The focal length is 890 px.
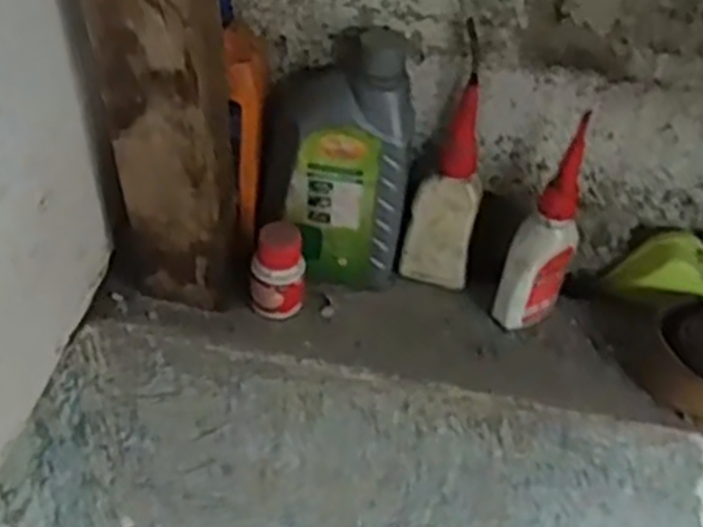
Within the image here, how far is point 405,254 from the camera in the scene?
724mm

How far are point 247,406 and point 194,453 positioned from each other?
9.2 centimetres

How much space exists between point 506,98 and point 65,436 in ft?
1.389

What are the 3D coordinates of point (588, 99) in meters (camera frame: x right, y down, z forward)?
(0.173, -0.119, 0.650)

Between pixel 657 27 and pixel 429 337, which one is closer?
pixel 657 27

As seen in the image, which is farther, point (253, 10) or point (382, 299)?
point (382, 299)

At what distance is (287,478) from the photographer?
0.772m

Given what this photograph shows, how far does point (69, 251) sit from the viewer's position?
620 mm

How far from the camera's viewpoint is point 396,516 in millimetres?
781

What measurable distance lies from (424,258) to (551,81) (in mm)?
172

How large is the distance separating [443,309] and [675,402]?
188mm

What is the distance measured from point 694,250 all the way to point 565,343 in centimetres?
12.5

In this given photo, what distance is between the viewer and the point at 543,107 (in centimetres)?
66.0

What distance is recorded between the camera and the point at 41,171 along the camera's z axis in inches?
21.56

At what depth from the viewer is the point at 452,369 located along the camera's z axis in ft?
2.225

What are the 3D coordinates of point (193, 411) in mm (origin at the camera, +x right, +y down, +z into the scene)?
(-132, 124, 738)

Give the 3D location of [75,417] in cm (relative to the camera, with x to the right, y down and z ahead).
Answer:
(-21.7, 12.1, 69.1)

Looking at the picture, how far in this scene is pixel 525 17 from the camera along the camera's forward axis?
0.616 meters

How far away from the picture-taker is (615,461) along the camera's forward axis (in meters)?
0.688

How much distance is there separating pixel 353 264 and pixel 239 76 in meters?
0.178

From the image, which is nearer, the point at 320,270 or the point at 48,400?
the point at 48,400
